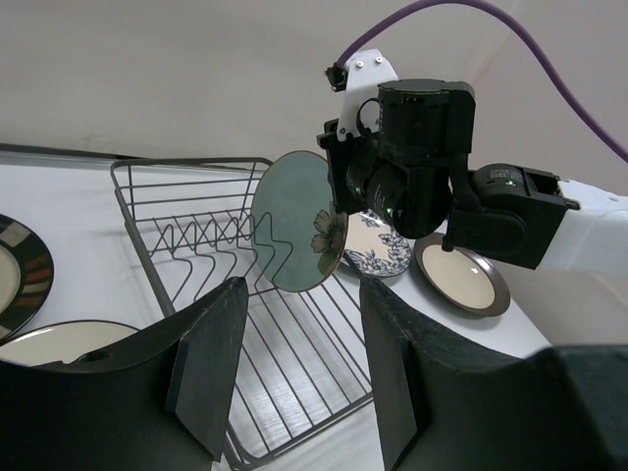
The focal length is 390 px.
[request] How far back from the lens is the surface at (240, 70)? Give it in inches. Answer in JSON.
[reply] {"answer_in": 25.9}
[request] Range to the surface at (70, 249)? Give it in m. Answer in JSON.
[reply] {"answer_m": 0.495}
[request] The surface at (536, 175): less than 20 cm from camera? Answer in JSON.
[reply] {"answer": false}
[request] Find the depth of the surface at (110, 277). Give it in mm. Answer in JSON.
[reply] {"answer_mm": 489}
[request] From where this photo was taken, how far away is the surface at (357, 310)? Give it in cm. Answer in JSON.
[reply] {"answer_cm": 59.8}
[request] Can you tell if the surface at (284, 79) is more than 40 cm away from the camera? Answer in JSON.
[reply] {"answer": true}
